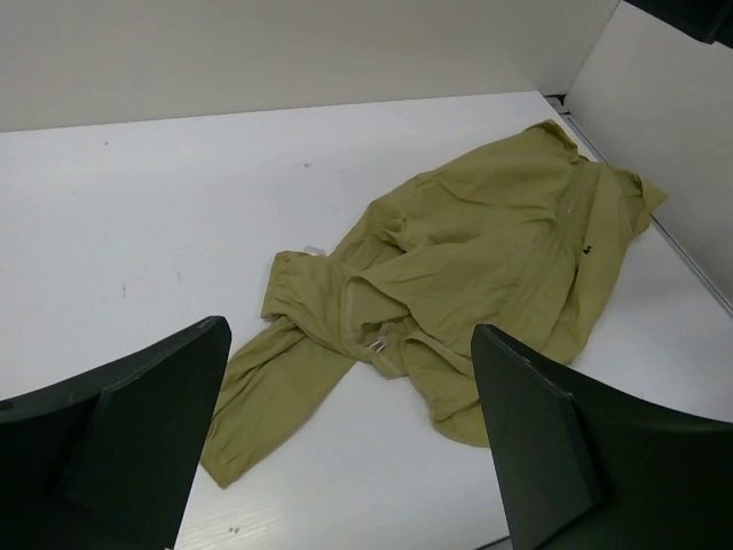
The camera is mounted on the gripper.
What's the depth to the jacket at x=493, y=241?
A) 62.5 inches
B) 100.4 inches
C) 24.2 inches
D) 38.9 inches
C) 24.2 inches
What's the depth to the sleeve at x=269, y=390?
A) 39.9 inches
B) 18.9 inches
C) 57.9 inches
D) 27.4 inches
B) 18.9 inches
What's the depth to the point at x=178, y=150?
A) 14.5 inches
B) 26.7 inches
B) 26.7 inches
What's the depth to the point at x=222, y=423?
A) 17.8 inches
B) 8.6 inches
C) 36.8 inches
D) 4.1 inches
A) 17.8 inches
